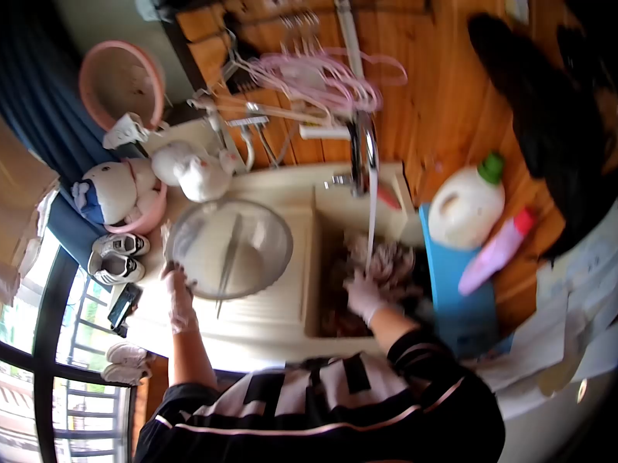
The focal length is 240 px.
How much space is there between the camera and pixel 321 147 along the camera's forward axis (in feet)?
2.388

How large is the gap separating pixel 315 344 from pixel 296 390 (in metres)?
0.276

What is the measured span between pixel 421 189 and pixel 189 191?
2.263 feet

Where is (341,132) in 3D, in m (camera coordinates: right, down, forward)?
(0.085, -0.245, 0.556)

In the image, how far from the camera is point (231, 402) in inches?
8.19

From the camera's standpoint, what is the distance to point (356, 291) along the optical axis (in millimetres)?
593

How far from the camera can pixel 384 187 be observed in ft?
2.554

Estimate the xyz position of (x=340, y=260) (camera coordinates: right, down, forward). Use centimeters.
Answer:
(10.5, 9.5, 77.8)

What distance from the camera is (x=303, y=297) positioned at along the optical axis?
1.897 ft

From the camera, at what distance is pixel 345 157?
2.465 feet

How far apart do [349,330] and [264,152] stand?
605 millimetres

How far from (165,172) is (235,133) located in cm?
26.8

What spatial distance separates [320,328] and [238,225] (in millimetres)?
418

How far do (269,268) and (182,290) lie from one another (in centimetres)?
23.3

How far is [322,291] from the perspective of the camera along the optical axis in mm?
751

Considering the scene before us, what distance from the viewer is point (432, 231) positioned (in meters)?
0.539

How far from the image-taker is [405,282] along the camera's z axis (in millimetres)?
681

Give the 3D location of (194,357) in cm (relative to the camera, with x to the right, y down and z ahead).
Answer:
(-21.0, 24.2, 36.6)
